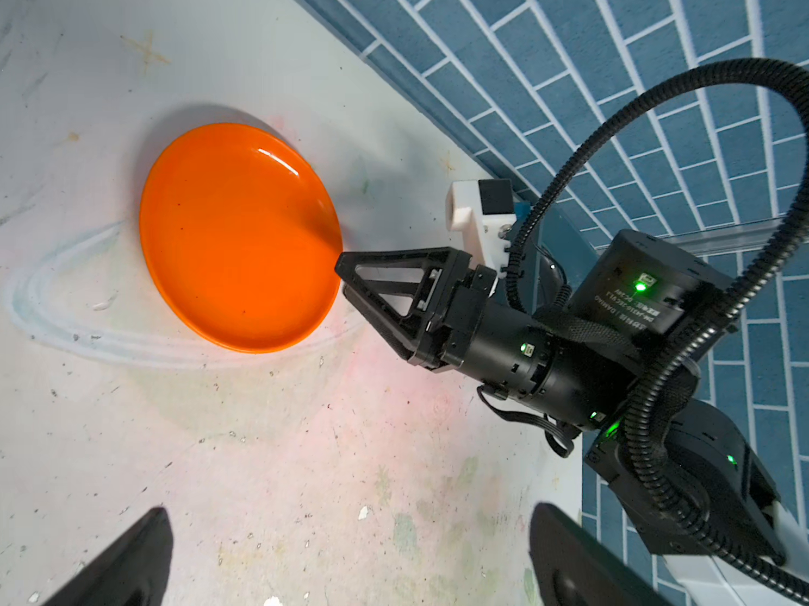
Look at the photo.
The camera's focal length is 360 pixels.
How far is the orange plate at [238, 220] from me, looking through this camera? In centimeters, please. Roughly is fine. 27 centimeters
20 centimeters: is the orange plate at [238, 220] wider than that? no
